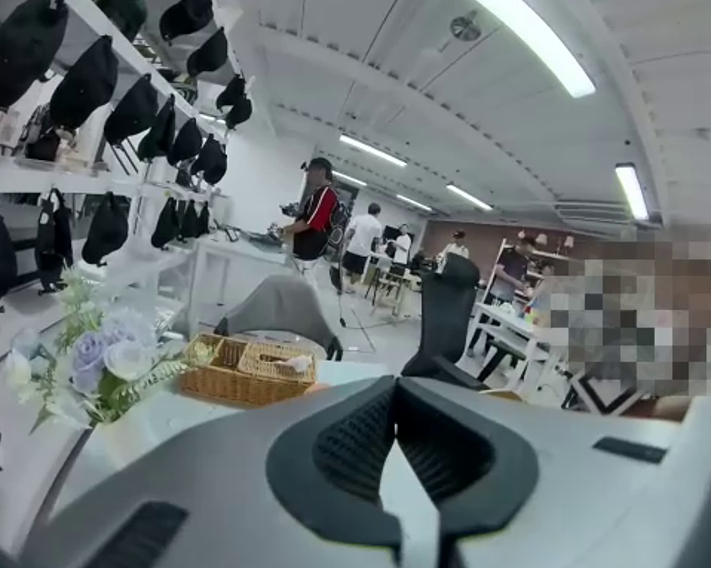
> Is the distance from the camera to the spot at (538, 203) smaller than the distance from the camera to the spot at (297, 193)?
Yep
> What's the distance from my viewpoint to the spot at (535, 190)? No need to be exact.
That's 2.8 m.
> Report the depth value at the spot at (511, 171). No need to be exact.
Looks like 2.6 m.
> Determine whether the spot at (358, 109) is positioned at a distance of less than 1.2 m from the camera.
Nope
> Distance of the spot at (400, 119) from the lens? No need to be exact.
It's 2.8 m away.
